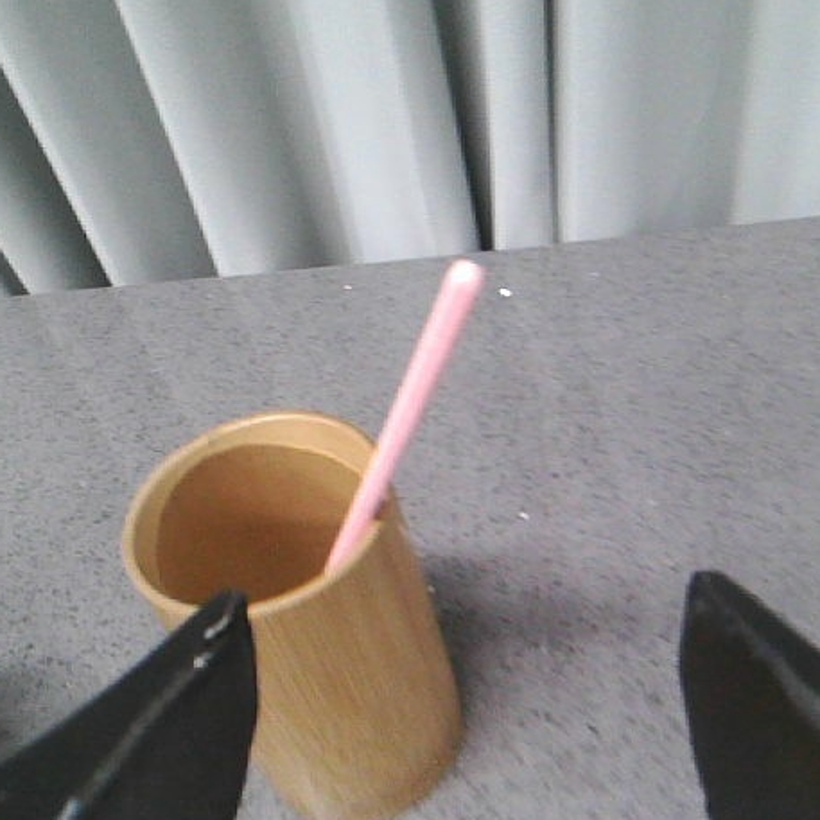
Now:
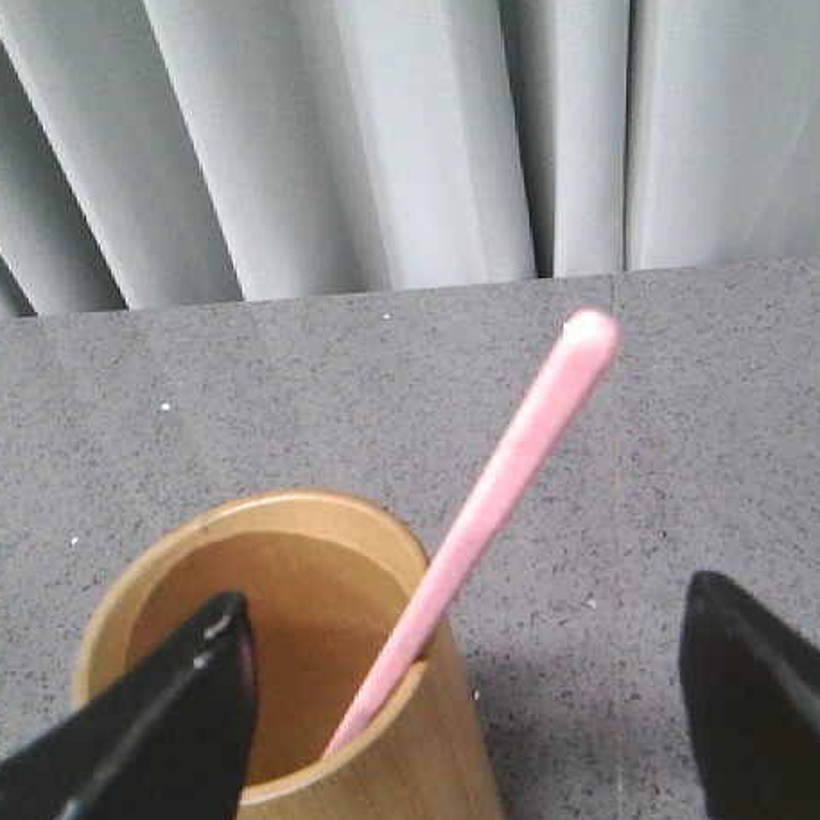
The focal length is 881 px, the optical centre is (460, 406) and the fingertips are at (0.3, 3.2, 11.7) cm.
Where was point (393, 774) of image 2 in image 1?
[363, 603]
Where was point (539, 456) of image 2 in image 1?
[442, 357]
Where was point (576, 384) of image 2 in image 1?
[466, 307]
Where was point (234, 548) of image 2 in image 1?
[232, 458]
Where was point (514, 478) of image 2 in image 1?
[428, 372]
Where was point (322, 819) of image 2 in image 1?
[311, 630]
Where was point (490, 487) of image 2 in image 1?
[414, 382]
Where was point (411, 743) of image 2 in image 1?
[374, 578]
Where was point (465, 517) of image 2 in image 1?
[399, 406]
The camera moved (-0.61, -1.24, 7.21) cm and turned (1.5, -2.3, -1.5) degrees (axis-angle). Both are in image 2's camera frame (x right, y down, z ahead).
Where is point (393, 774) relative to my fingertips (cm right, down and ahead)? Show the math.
Match in image 1: (363, 603)
Lens distortion: small
Without the rotation = (363, 603) rotated by (-1.5, 2.3, 1.5) degrees = (393, 624)
Disparity in y = 624 − 774 = -150 px
Pixels from centre = 624 − 406 = 218 px
Depth = (focal length × move down − pixels from centre × move ahead) / disparity = (881 × (-1.24) − 218 × 7.21) / (-150) = (-1092.44 − 1571.78) / (-150) = -2664.22 / (-150) = 17.8 cm
Right of the camera = (x − centre x) × depth / focal length = (393 − 460) × 17.8 / 881 = -1.4 cm
Down from the camera = (y − centre y) × depth / focal length = (774 − 406) × 17.8 / 881 = 7.4 cm
From the fingertips = (right, down, depth) − fingertips = (-1.4, 7.4, 17.8) − (0.3, 3.2, 11.7) = (-1.7, 4.2, 6.1) cm
If I closed now, would that point be between the fingertips? no
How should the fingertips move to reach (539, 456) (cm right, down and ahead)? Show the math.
Match in image 1: (442, 357)
Lens distortion: small
Without the rotation = (442, 357) rotated by (-1.5, 2.3, 1.5) degrees = (478, 380)
Disparity in y = 380 − 456 = -76 px
Pixels from centre = 380 − 406 = -26 px
Depth = (focal length × move down − pixels from centre × move ahead) / disparity = (881 × (-1.24) − (-26) × 7.21) / (-76) = (-1092.44 − (-187.46)) / (-76) = -904.98 / (-76) = 11.9 cm
Right of the camera = (x − centre x) × depth / focal length = (539 − 460) × 11.9 / 881 = 1.1 cm
Down from the camera = (y − centre y) × depth / focal length = (456 − 406) × 11.9 / 881 = 0.7 cm
From the fingertips = (right, down, depth) − fingertips = (1.1, 0.7, 11.9) − (0.3, 3.2, 11.7) = (0.8, -2.5, 0.2) cm
If I closed now, would that point be between the fingertips? no
